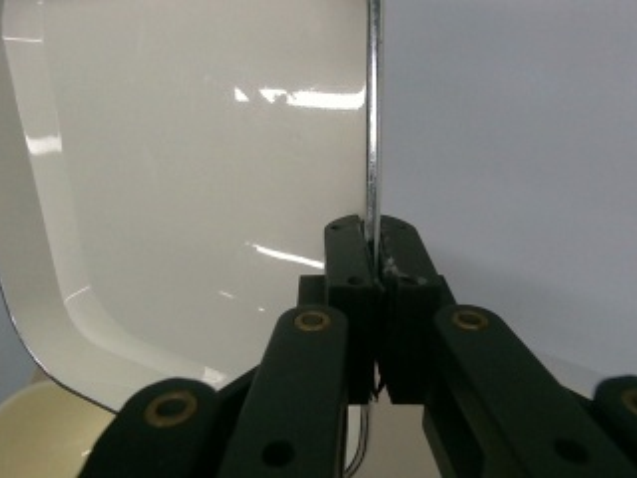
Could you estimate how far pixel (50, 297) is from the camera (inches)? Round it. The camera is 7 inches from pixel (50, 297).
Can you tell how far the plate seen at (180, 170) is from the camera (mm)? Approximately 133 millimetres.
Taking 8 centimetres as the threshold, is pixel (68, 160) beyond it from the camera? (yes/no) Yes
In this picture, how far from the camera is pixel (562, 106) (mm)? 211 millimetres.
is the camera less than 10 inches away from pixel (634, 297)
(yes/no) Yes
